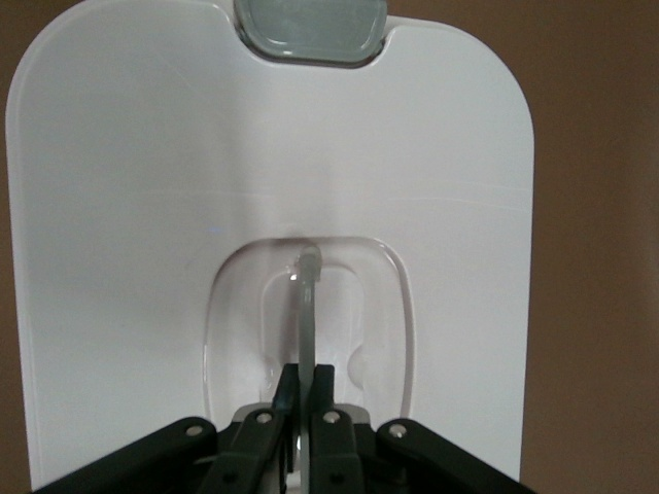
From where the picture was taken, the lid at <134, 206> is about 0.176 m away.
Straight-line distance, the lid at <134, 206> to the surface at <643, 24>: 0.566 m.
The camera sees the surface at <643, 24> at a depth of 0.447 m.
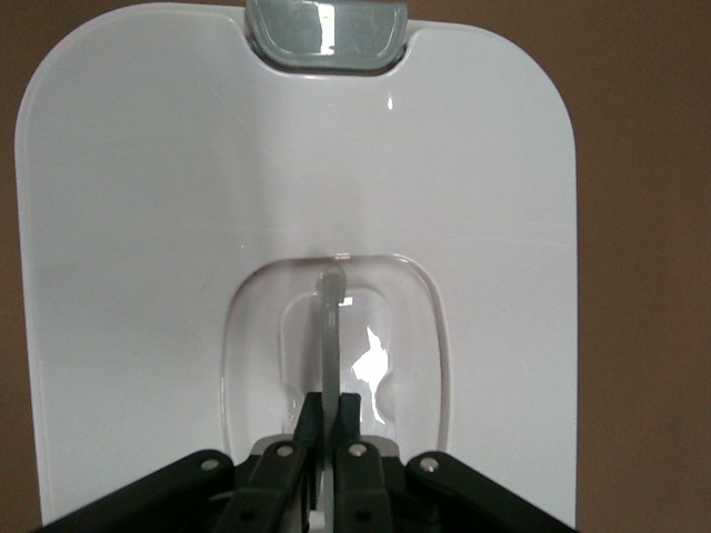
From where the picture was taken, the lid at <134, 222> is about 0.169 m away.
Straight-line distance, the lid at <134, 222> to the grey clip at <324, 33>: 0.108 m.
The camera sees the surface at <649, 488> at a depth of 0.403 m.
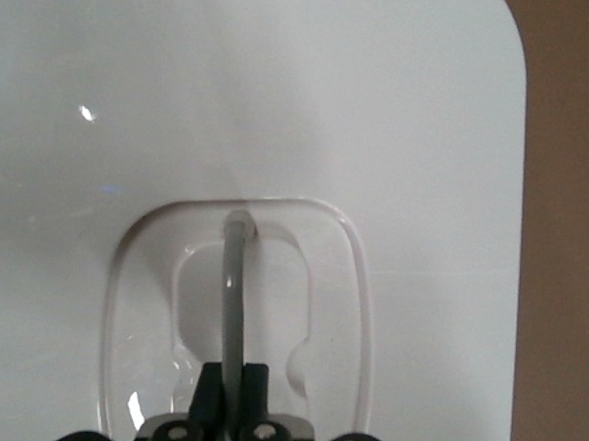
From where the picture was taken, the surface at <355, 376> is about 0.201 m away.
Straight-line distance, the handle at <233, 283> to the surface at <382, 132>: 0.079 m.
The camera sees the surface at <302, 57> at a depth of 0.181 m.
